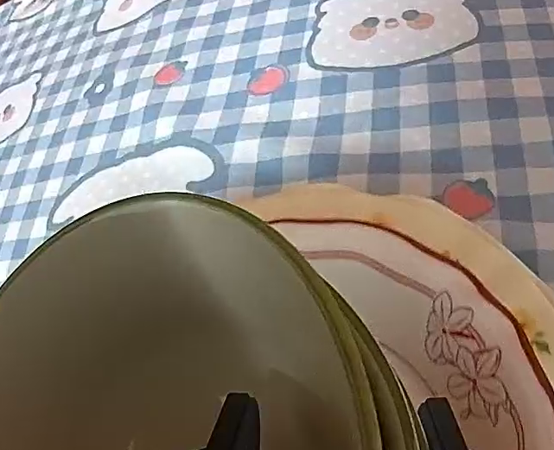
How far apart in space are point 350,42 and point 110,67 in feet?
0.62

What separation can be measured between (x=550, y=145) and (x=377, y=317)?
0.13 meters

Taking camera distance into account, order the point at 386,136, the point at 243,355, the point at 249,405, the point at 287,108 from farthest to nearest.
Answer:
the point at 287,108
the point at 386,136
the point at 243,355
the point at 249,405

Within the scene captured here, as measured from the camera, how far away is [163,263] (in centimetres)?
12.2

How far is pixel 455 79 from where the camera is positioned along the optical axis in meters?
0.26

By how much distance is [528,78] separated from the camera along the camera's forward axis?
246 mm

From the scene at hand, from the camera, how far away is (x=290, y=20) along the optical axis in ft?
1.08

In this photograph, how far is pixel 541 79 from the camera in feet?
0.80

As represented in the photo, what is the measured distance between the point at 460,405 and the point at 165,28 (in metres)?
0.34

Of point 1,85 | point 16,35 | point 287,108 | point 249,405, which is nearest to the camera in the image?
point 249,405

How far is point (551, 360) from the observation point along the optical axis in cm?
13.7

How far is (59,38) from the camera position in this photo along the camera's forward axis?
446mm

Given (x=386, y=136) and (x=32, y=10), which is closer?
(x=386, y=136)

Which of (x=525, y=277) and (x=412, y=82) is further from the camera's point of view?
(x=412, y=82)

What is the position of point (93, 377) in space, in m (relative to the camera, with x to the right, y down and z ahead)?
(-0.052, 0.041, 0.137)

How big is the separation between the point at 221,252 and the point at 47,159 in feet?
0.97

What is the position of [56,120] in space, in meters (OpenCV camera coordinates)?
(-0.168, -0.082, 0.376)

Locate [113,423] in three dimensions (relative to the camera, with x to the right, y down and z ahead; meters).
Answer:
(-0.047, 0.055, 0.137)

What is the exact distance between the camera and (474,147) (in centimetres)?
23.8

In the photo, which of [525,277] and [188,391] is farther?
[525,277]

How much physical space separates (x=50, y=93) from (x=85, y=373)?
331mm

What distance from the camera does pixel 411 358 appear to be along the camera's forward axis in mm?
170

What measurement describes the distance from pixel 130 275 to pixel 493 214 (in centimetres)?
16.0
